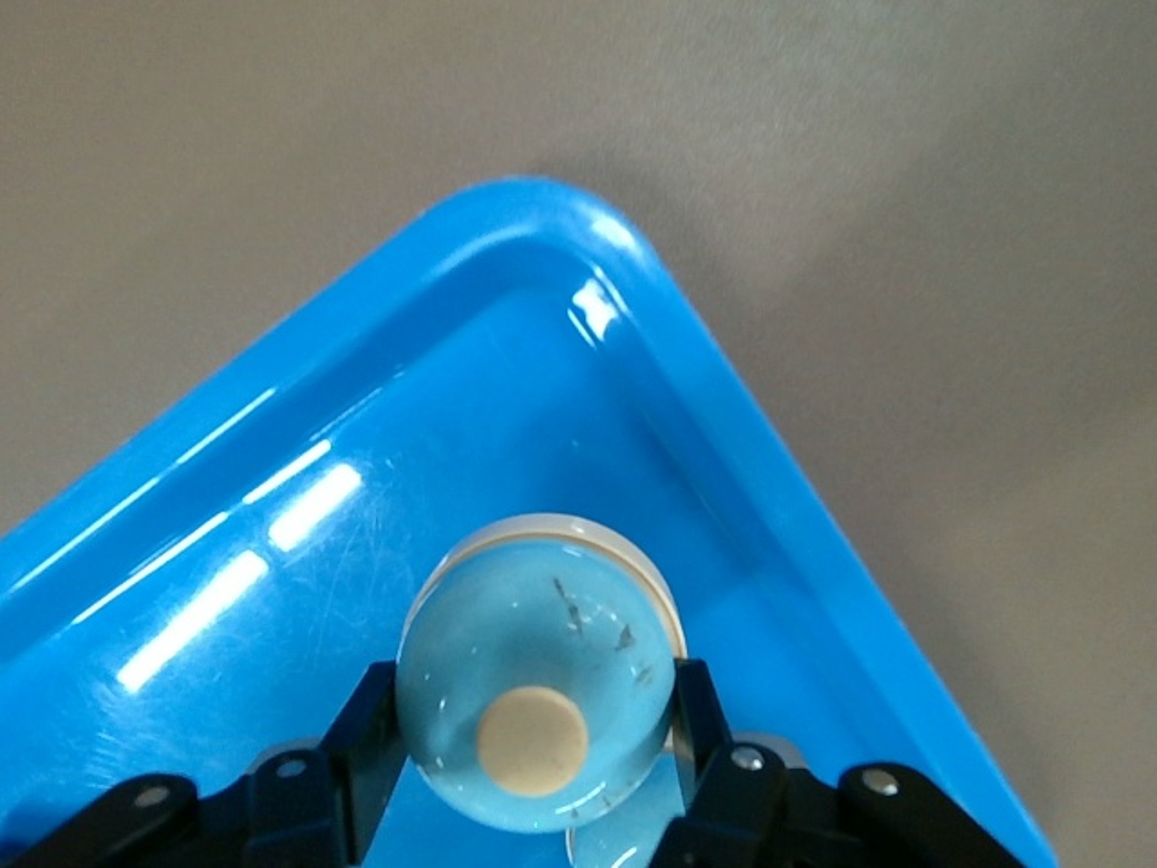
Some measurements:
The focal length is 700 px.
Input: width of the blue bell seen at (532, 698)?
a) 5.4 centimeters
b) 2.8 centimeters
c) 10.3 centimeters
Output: a
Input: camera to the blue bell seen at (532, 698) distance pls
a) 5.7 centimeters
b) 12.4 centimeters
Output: b
